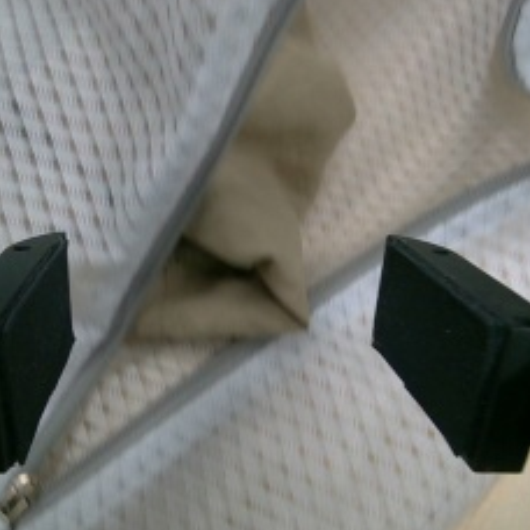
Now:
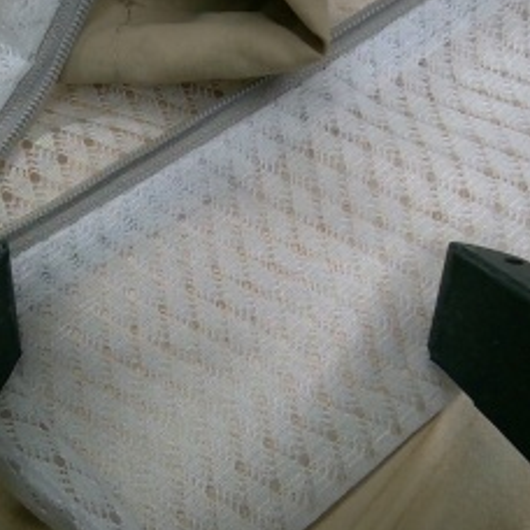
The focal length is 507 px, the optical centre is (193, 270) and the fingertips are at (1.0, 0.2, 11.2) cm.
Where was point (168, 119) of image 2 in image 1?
[197, 357]
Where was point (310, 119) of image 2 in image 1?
[301, 354]
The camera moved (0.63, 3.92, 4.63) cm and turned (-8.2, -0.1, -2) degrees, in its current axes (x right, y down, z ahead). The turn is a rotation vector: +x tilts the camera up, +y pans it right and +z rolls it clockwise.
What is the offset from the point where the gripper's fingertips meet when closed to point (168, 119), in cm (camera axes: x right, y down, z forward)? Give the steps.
In image 1: (197, 357)
Lens distortion: small
Without the rotation = (197, 357) rotated by (8.2, 0.1, 2) degrees = (196, 284)
Shift in y = 284 − 119 = 165 px
Pixels from centre = 284 − 270 = 14 px
Depth = (focal length × move down − pixels from centre × move ahead) ÷ shift = (507 × 3.92 − 14 × 4.63) ÷ 165 = (1987.44 − 64.82) ÷ 165 = 1922.62 ÷ 165 = 11.7 cm
Right of the camera = (x − centre x) × depth ÷ focal length = (168 − 193) × 11.7 ÷ 507 = -0.6 cm
Down from the camera = (y − centre y) × depth ÷ focal length = (119 − 270) × 11.7 ÷ 507 = -3.5 cm
Offset = (right, down, depth) − fingertips = (-0.6, -3.5, 11.7) − (1.0, 0.2, 11.2) = (-1.6, -3.7, 0.5) cm
If I closed now, would that point be between the fingertips? no
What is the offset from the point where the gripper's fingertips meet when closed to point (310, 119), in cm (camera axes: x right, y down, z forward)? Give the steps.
In image 1: (301, 354)
Lens distortion: small
Without the rotation = (301, 354) rotated by (8.2, 0.1, 2) degrees = (299, 284)
Shift in y = 284 − 119 = 165 px
Pixels from centre = 284 − 270 = 14 px
Depth = (focal length × move down − pixels from centre × move ahead) ÷ shift = (507 × 3.92 − 14 × 4.63) ÷ 165 = (1987.44 − 64.82) ÷ 165 = 1922.62 ÷ 165 = 11.7 cm
Right of the camera = (x − centre x) × depth ÷ focal length = (310 − 193) × 11.7 ÷ 507 = 2.7 cm
Down from the camera = (y − centre y) × depth ÷ focal length = (119 − 270) × 11.7 ÷ 507 = -3.5 cm
Offset = (right, down, depth) − fingertips = (2.7, -3.5, 11.7) − (1.0, 0.2, 11.2) = (1.7, -3.7, 0.5) cm
If I closed now, would that point be between the fingertips? no
